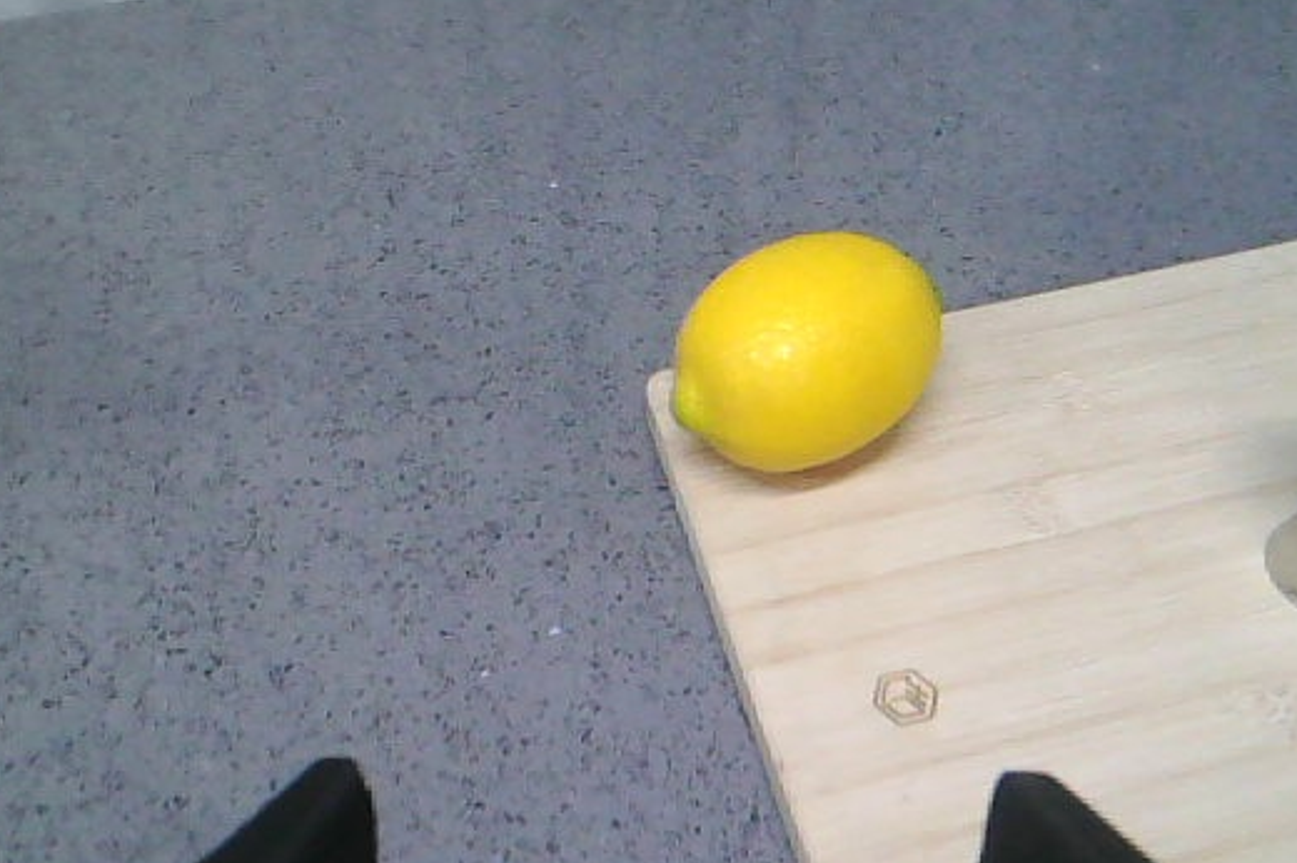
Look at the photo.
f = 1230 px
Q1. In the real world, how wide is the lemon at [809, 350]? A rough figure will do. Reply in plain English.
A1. Side to side, the width of the lemon at [809, 350] is about 0.08 m.

